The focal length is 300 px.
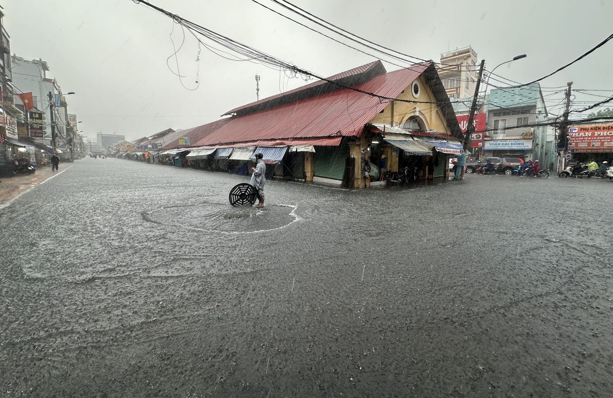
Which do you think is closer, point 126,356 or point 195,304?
point 126,356

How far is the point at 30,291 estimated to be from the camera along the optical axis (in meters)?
3.38

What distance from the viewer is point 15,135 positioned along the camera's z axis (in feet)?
78.6

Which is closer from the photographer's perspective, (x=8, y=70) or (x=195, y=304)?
(x=195, y=304)

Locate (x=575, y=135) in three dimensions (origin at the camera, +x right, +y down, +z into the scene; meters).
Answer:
(24.87, -5.91, 27.28)

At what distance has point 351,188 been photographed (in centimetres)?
1455

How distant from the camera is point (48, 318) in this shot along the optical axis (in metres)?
2.84

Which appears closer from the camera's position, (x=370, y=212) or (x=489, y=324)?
(x=489, y=324)

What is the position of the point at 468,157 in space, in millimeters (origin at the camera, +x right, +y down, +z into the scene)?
(18931, -4912, 34594)

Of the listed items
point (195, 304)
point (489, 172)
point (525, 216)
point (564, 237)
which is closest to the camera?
point (195, 304)

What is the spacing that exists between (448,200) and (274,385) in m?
10.4

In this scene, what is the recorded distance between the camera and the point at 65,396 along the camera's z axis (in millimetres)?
1944

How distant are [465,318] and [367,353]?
3.90 ft

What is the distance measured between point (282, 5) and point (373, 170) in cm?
977

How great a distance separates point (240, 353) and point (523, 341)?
243 centimetres

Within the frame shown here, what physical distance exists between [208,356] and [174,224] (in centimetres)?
490

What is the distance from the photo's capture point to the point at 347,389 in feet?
6.65

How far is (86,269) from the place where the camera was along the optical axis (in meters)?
4.06

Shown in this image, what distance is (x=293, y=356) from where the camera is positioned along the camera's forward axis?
92.4 inches

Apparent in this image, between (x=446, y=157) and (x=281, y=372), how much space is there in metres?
23.9

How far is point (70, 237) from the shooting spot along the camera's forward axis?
221 inches

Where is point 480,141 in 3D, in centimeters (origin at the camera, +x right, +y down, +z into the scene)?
(2002, -659, 3397)

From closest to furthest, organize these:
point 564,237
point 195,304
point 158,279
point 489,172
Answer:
1. point 195,304
2. point 158,279
3. point 564,237
4. point 489,172
